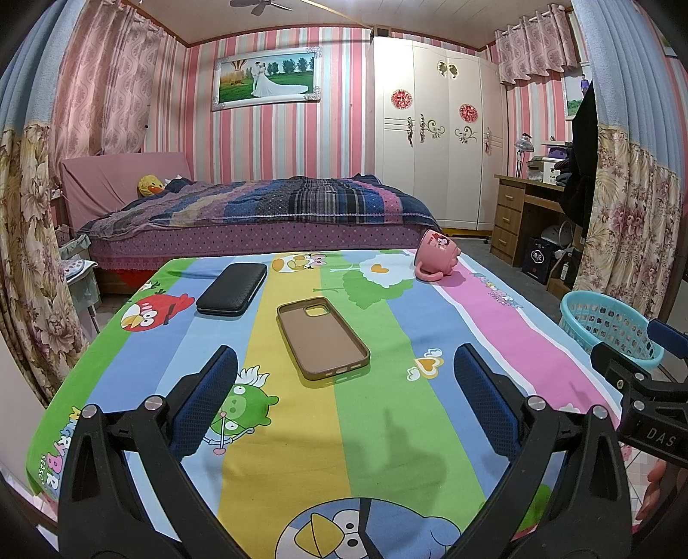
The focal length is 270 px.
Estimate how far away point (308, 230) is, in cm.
119.6
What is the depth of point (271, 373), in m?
0.256
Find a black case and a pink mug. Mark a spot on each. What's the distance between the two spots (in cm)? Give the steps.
Black case: at (232, 290), depth ~ 39.3 cm
Pink mug: at (435, 261), depth ~ 46.5 cm
Difference across the image ~ 34.6 cm
Depth difference = 46.5 - 39.3 = 7.2 cm
Distance = sqrt(difference across the image**2 + depth difference**2) = sqrt(34.6**2 + 7.2**2) = 35.3 cm
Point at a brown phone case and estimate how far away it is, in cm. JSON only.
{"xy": [326, 348], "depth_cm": 29.4}
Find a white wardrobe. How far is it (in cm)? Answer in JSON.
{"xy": [440, 150], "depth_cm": 237.8}
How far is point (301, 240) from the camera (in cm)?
120.8
